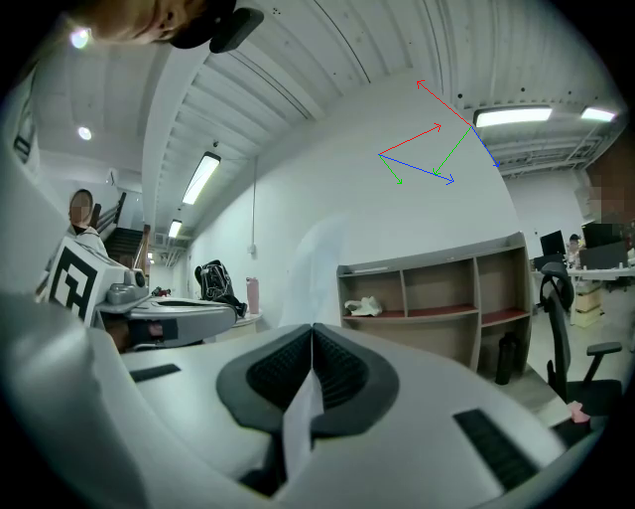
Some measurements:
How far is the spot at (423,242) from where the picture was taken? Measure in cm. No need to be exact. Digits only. 66
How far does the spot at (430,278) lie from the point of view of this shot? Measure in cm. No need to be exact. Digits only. 62
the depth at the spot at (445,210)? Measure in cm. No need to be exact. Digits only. 60
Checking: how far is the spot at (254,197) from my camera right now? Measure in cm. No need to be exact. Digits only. 165
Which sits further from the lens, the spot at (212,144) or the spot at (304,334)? spot at (212,144)
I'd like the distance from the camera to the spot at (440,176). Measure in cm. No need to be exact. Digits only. 61
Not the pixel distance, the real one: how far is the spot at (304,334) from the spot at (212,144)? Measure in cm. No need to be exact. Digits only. 234
